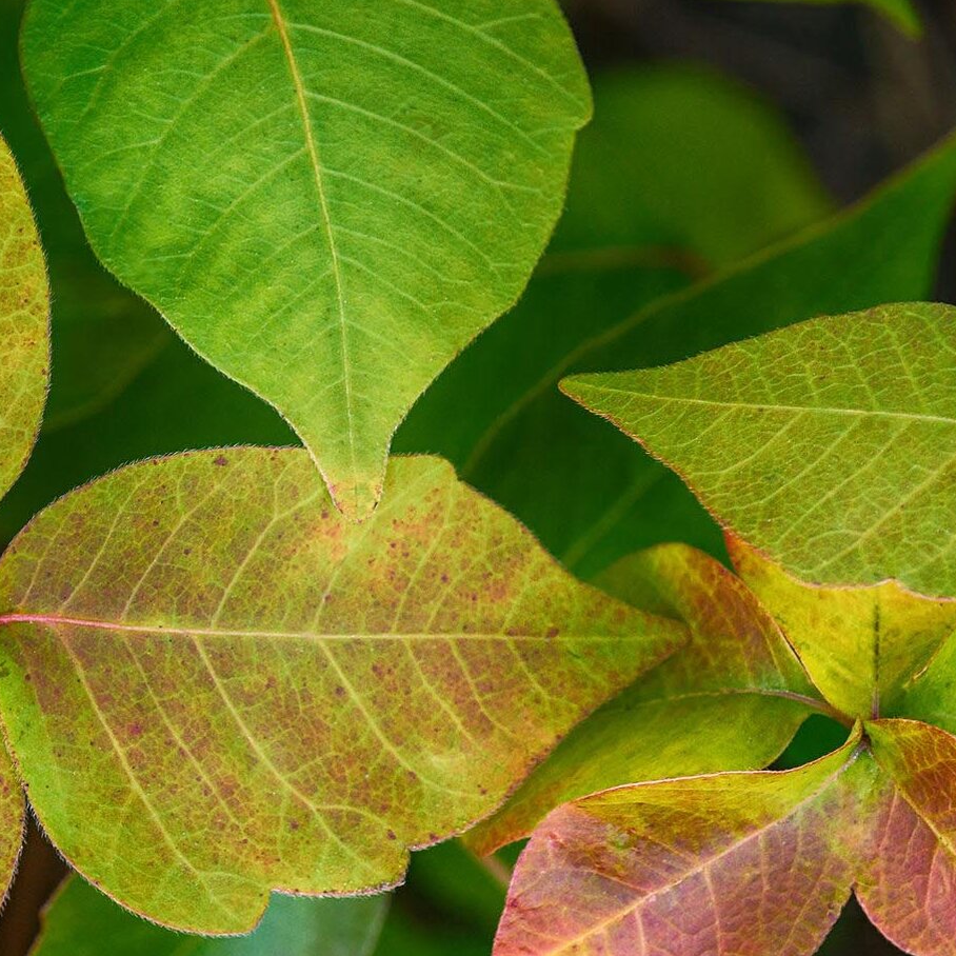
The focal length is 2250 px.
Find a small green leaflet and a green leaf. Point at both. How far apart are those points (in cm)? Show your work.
Small green leaflet: at (306, 104), depth ≈ 25.6 cm
Green leaf: at (285, 674), depth ≈ 25.0 cm
Difference in the image plane ≈ 6.5 cm
Depth difference = 25.6 − 25.0 = 0.6 cm
Straight-line distance = √(difference in the image plane² + depth difference²) = √(6.5² + 0.6²) = 6.5 cm
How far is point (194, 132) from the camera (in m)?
0.255
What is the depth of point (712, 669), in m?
0.259
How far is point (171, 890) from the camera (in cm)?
24.7
